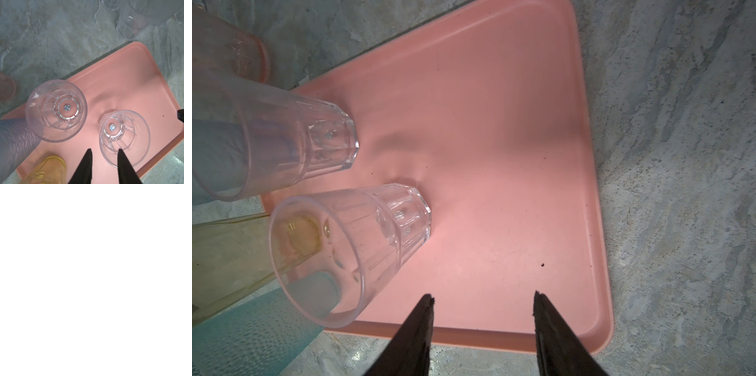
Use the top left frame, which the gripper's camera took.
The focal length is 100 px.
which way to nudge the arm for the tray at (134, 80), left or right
right
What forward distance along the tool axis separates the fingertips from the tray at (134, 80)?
7.6 inches
